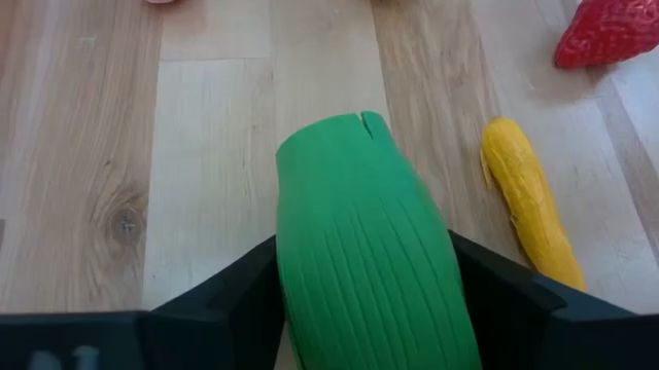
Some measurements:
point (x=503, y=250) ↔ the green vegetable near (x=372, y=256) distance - 2.7 inches
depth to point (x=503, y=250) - 4.6 inches
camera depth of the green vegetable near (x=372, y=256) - 2.8 inches
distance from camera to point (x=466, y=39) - 5.6 inches
